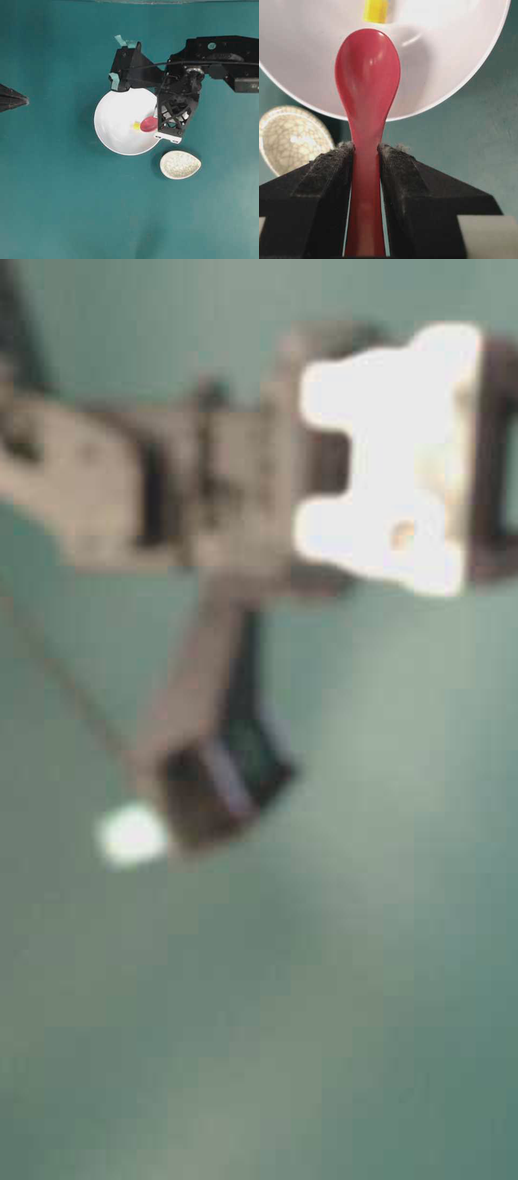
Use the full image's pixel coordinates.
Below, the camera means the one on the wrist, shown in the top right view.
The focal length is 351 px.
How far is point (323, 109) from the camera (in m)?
0.214
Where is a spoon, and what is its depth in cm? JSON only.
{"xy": [368, 70], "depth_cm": 18.1}
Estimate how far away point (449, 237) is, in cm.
7.2
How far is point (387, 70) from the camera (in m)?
0.182
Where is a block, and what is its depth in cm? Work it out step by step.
Position in the image: (376, 9)
Opposite edges: (364, 10), (387, 12)
Size in pixels = √((387 - 364)² + (12 - 10)²) = 23 px
Actual size ≈ 1.5 cm
Distance from the camera = focal length · actual size / size in pixels = 351 · 1.5 / 23 = 22.9 cm
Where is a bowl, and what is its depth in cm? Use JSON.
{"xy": [298, 54], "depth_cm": 22.2}
